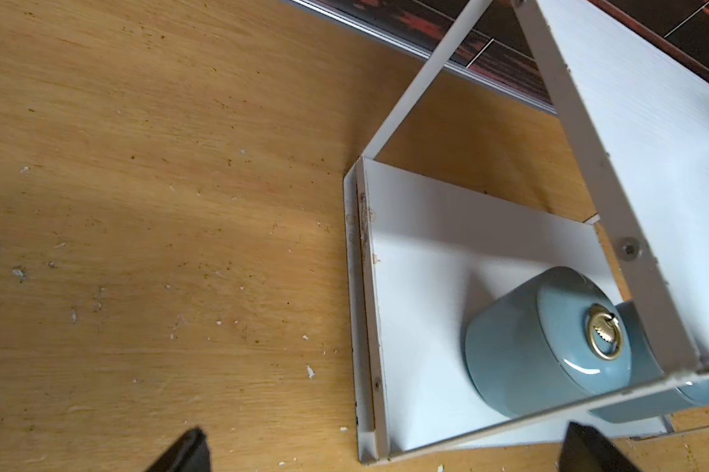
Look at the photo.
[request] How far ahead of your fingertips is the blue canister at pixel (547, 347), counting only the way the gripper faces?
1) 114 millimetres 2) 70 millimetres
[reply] 1
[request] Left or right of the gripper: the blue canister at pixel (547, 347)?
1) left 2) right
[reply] 2
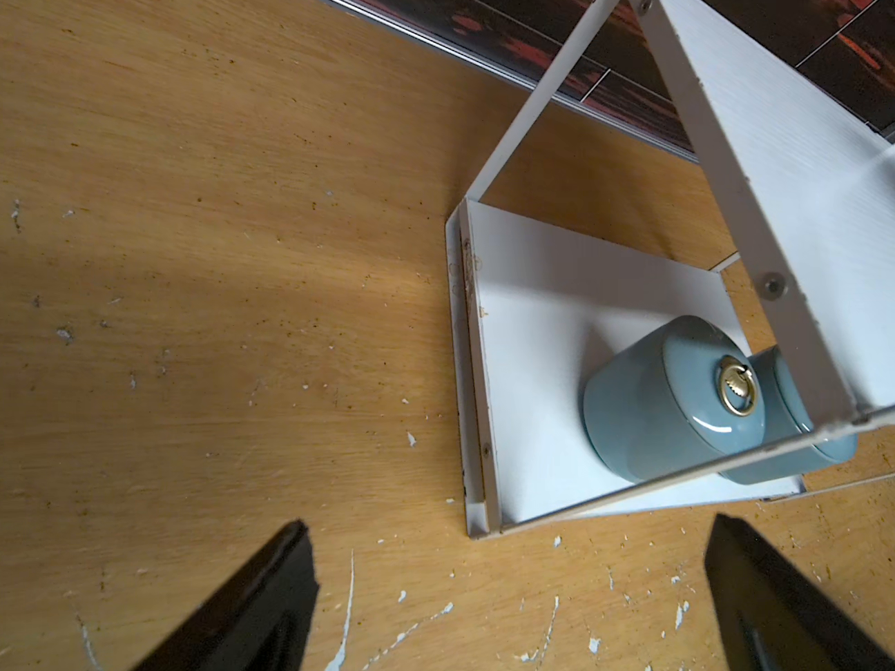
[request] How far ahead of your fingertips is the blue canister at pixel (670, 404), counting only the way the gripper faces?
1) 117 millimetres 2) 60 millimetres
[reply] 1
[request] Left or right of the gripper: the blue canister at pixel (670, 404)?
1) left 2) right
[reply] 2
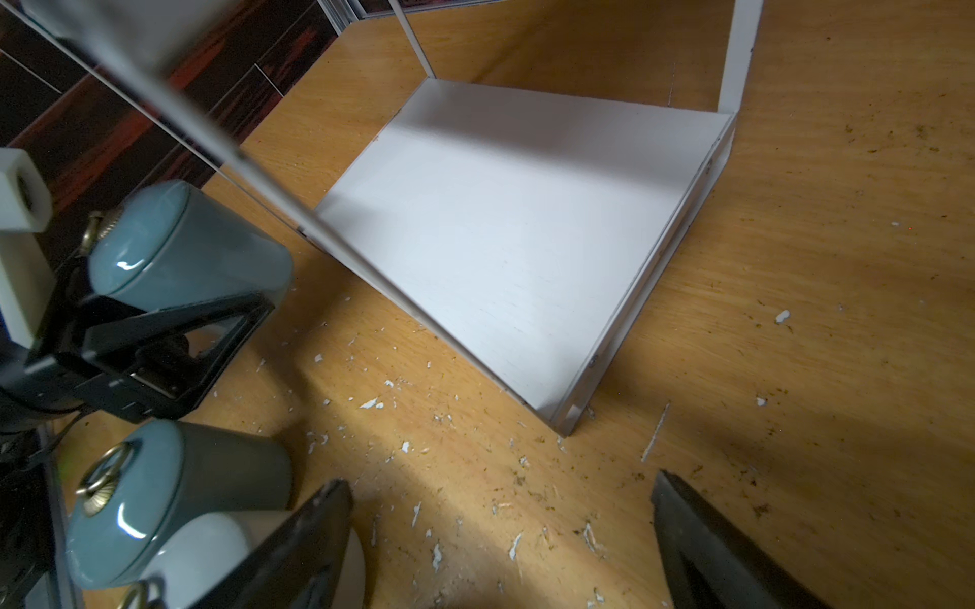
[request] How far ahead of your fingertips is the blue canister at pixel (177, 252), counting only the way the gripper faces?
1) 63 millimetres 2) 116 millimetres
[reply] 2
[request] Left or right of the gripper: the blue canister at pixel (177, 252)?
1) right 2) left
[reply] 2
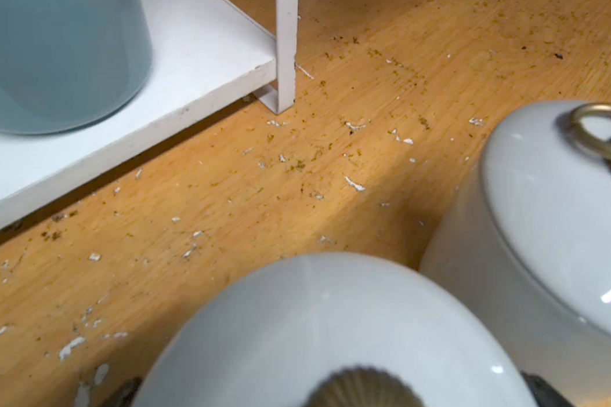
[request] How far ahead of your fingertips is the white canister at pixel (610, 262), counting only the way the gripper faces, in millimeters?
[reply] 6 millimetres.
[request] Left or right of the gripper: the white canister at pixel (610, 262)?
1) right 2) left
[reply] 1
